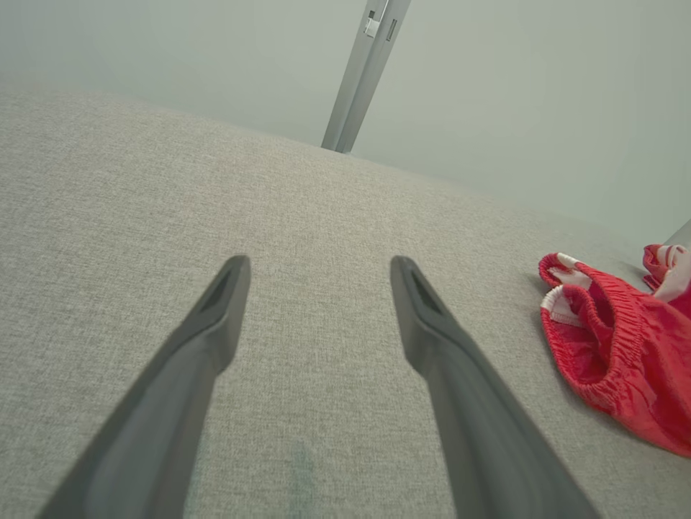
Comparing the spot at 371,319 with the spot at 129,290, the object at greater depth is the spot at 371,319.
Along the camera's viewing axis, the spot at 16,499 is 11.1 cm out.
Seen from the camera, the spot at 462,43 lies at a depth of 65.2 cm.
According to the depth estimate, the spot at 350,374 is 19.5 cm from the camera.
